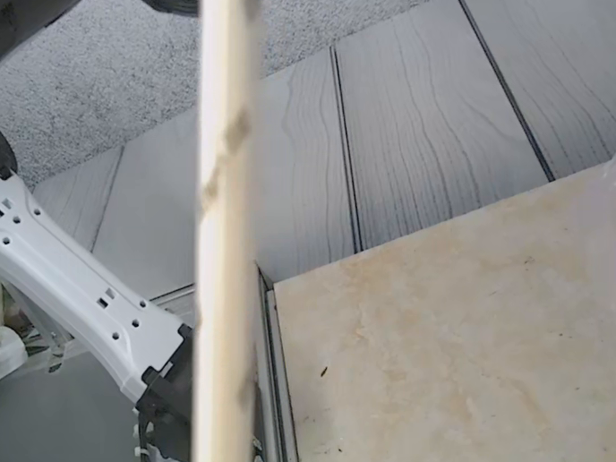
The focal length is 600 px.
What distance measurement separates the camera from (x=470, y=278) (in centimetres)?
63.7

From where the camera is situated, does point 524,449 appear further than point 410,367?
No

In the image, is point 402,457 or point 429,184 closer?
point 402,457

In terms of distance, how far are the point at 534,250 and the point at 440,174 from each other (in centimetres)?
15.1

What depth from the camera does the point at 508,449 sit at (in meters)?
0.478

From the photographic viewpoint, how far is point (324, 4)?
0.638 m

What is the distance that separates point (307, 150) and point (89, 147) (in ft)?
0.816

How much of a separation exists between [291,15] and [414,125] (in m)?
0.181

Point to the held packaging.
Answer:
[228, 136]

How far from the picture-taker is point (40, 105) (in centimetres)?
64.3

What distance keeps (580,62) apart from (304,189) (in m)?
0.310

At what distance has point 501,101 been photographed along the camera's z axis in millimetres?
714

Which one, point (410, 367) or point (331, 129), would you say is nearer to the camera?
point (410, 367)

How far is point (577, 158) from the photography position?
0.759m

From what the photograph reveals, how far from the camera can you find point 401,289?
652 mm

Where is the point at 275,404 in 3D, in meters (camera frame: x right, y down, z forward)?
(-0.035, 0.161, 0.578)

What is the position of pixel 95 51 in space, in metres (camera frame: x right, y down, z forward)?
(-0.226, -0.171, 0.627)

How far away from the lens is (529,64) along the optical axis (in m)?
0.699
